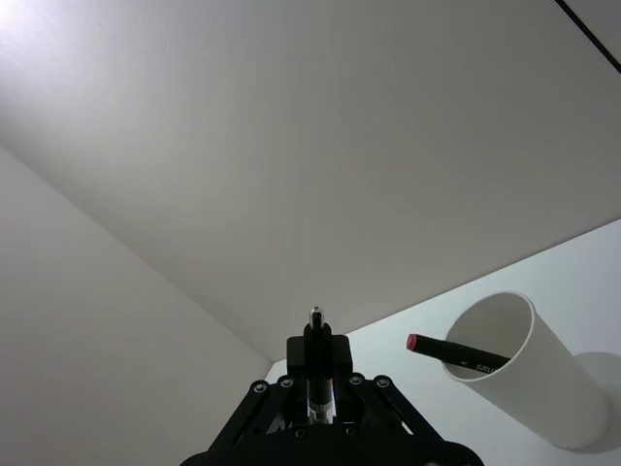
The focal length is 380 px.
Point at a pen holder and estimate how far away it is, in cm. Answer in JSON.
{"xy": [543, 389], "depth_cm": 27.8}
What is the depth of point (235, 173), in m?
0.653
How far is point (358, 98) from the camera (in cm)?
47.5
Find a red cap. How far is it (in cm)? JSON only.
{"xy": [412, 342], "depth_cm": 32.1}
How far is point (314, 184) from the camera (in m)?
0.596
